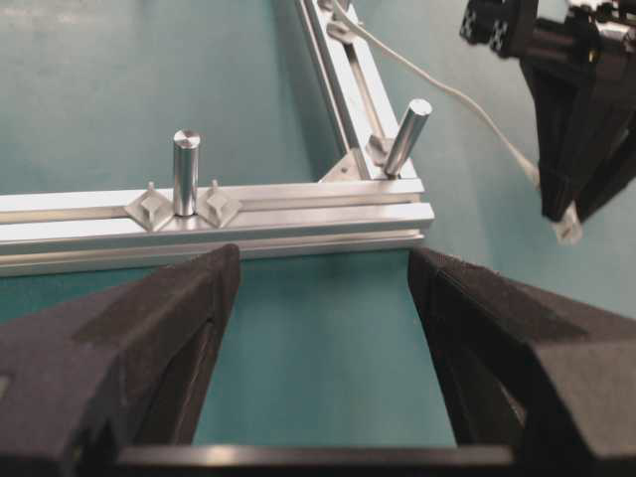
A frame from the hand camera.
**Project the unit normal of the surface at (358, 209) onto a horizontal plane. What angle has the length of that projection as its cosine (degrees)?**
78 degrees

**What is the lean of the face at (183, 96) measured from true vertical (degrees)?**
90 degrees

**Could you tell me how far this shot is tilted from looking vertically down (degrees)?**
38 degrees

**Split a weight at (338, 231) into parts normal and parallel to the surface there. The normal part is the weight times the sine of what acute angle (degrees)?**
3 degrees

